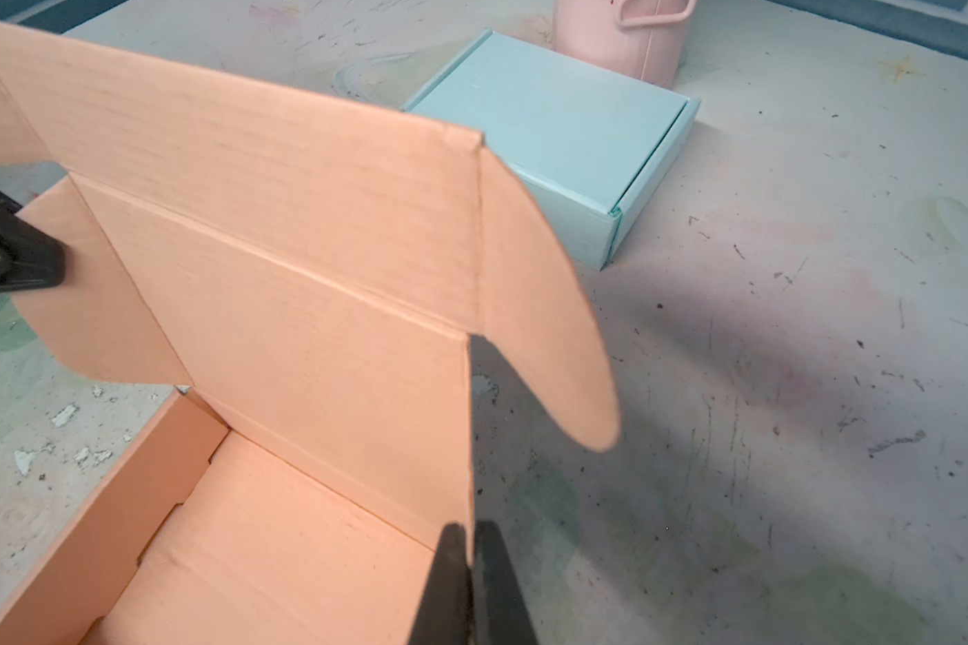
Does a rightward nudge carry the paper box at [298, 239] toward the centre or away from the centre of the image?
toward the centre
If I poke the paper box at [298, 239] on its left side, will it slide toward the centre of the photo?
yes
